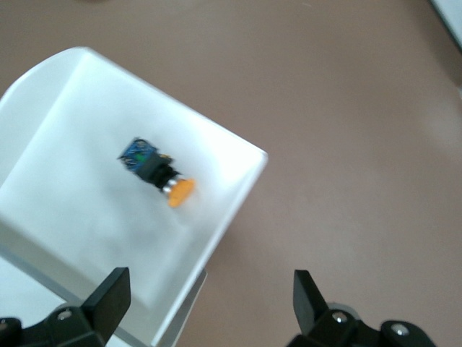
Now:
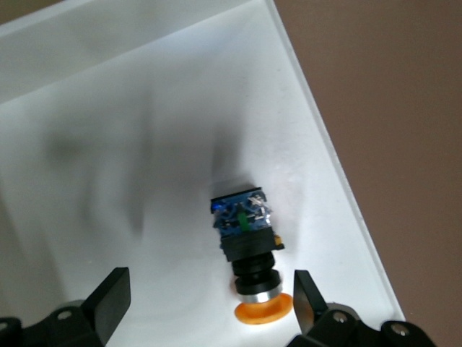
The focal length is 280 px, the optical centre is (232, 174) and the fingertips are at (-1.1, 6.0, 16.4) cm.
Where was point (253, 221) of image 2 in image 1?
[146, 156]
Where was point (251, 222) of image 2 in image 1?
[145, 156]
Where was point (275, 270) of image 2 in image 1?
[174, 170]
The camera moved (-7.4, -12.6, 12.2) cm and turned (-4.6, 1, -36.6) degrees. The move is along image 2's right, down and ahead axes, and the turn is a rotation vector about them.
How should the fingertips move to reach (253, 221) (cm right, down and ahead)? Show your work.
In image 1: (146, 156)
Lens distortion: small
Without the rotation = (146, 156) rotated by (4.6, -1, 36.6) degrees = (175, 84)
Parallax in y = 84 - 221 = -137 px
Pixels from centre = 84 - 174 = -90 px
Depth = (focal length * move down - pixels from centre * move ahead) / parallax = (280 * (-12.6) - (-90) * 12.2) / (-137) = (-3528 - (-1098)) / (-137) = -2430 / (-137) = 17.7 cm
Right of the camera = (x - centre x) * depth / focal length = (253 - 232) * 17.7 / 280 = 1.3 cm
Down from the camera = (y - centre y) * depth / focal length = (221 - 174) * 17.7 / 280 = 3.0 cm
From the fingertips = (right, down, depth) - fingertips = (1.3, 3.0, 17.7) - (-1.1, 6.0, 16.4) = (2.4, -3.0, 1.3) cm
Would the fingertips close on that exact spot? no
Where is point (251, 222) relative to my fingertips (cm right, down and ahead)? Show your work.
In image 1: (145, 156)
Lens distortion: small
Without the rotation = (145, 156) rotated by (4.6, -1, 36.6) degrees = (174, 84)
Parallax in y = 84 - 222 = -138 px
Pixels from centre = 84 - 174 = -90 px
Depth = (focal length * move down - pixels from centre * move ahead) / parallax = (280 * (-12.6) - (-90) * 12.2) / (-138) = (-3528 - (-1098)) / (-138) = -2430 / (-138) = 17.6 cm
Right of the camera = (x - centre x) * depth / focal length = (251 - 232) * 17.6 / 280 = 1.2 cm
Down from the camera = (y - centre y) * depth / focal length = (222 - 174) * 17.6 / 280 = 3.0 cm
From the fingertips = (right, down, depth) - fingertips = (1.2, 3.0, 17.6) - (-1.1, 6.0, 16.4) = (2.3, -3.0, 1.2) cm
Would the fingertips close on that exact spot? no
